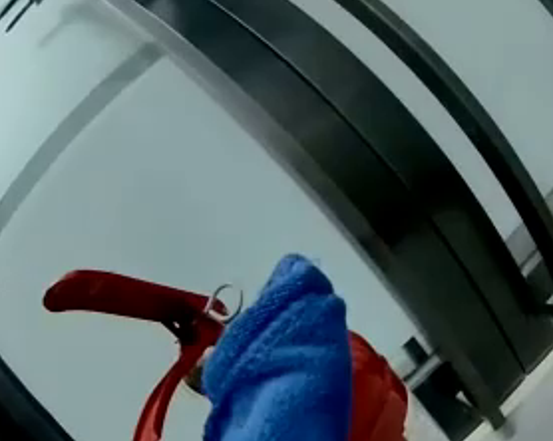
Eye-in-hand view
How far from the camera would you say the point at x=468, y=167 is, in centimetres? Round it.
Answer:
46
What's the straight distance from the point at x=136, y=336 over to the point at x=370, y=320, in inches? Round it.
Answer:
14
